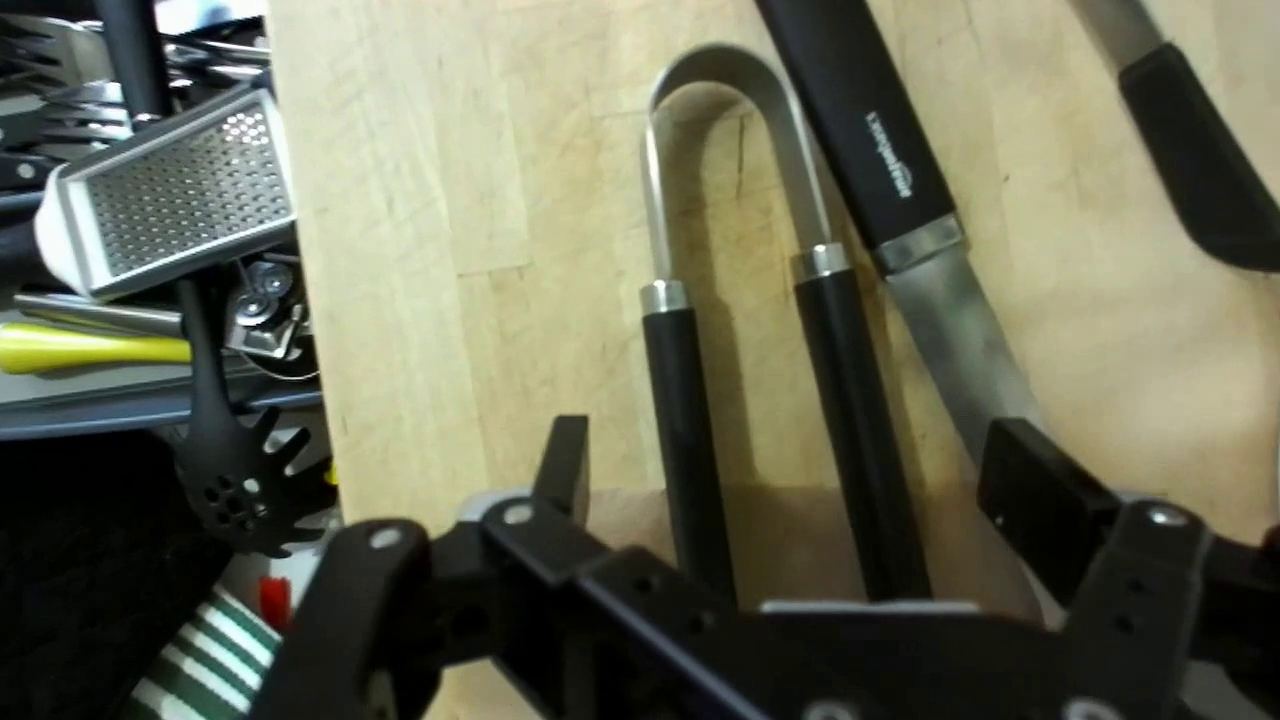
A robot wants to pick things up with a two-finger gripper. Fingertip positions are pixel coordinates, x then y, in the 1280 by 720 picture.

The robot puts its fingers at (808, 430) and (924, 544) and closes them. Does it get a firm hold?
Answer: No

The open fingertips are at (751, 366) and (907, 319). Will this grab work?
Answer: Yes

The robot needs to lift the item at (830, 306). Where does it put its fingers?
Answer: [[784, 436], [915, 403]]

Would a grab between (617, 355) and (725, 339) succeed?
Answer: Yes

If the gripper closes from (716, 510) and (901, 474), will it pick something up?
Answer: No

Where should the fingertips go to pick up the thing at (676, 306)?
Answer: [[619, 439], [747, 419]]

